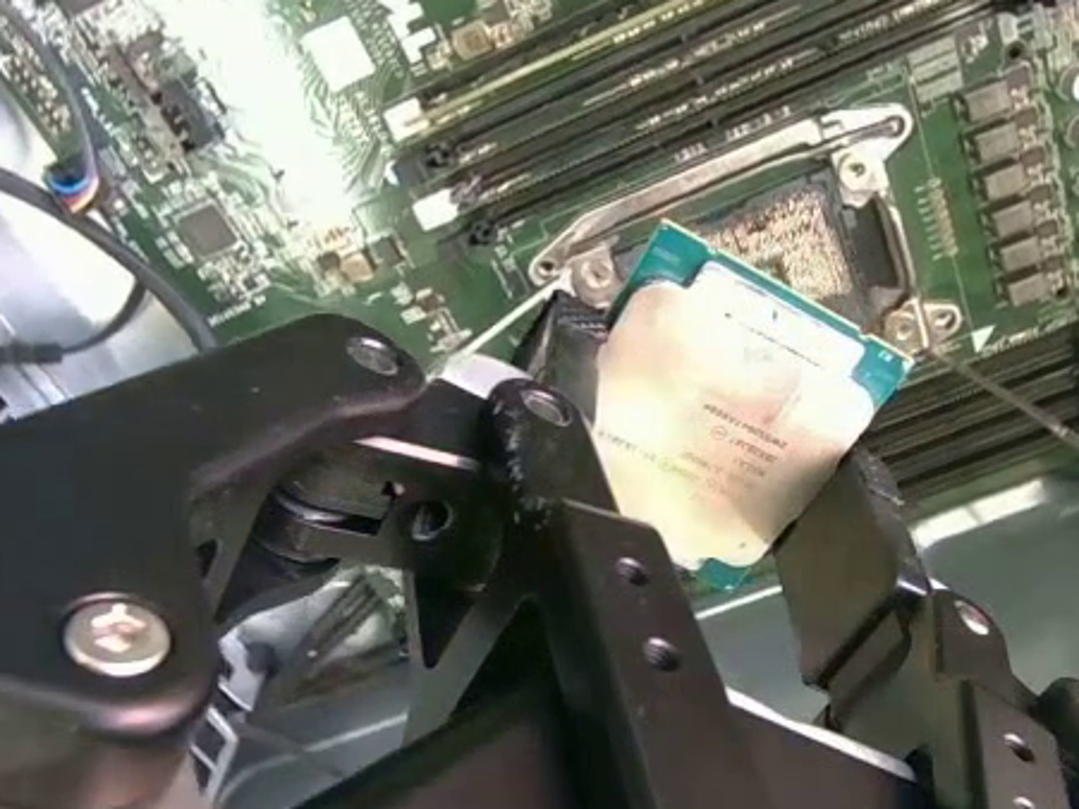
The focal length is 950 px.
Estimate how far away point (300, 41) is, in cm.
21.9
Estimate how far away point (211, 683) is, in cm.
6.5
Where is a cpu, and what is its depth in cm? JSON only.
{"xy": [742, 398], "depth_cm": 14.6}
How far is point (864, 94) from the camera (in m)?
0.230
